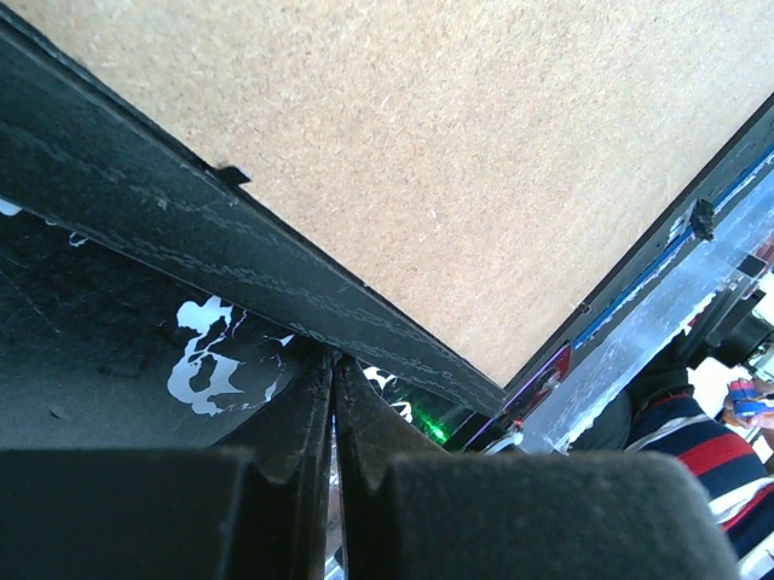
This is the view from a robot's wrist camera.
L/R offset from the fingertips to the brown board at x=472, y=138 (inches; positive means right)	1.3
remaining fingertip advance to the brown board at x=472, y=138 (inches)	1.0
